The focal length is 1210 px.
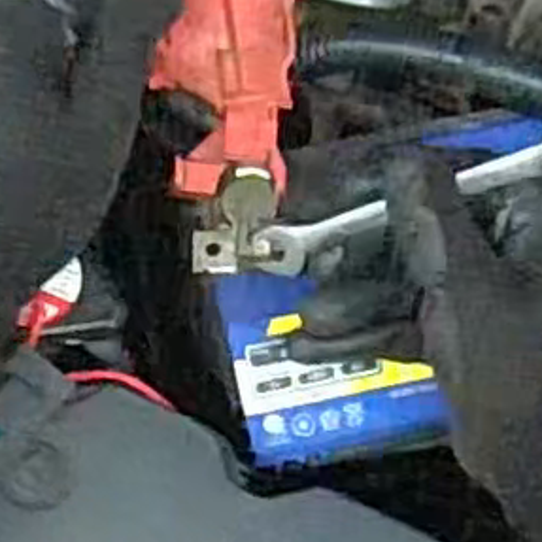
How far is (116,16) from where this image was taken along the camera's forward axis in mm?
412

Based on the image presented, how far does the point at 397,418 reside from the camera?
0.467 meters

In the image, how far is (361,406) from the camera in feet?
1.538

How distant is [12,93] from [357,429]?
18.1cm

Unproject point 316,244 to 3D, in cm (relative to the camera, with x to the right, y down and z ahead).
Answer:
(1.7, -0.9, 45.3)

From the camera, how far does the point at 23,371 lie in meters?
0.404

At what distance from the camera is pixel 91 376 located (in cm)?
41.9

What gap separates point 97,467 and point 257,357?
0.263 ft

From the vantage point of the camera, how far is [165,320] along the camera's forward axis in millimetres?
471

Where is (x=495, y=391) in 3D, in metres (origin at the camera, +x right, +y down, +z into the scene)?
(0.077, 0.041, 0.416)

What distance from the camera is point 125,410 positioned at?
0.427 m

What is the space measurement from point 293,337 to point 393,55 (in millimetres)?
114

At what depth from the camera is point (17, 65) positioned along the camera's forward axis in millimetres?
396

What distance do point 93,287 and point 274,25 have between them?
0.387 feet

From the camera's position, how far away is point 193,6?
0.451 m

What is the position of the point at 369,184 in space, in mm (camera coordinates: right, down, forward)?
(34, -30, 434)

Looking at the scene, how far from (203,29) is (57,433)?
156 millimetres
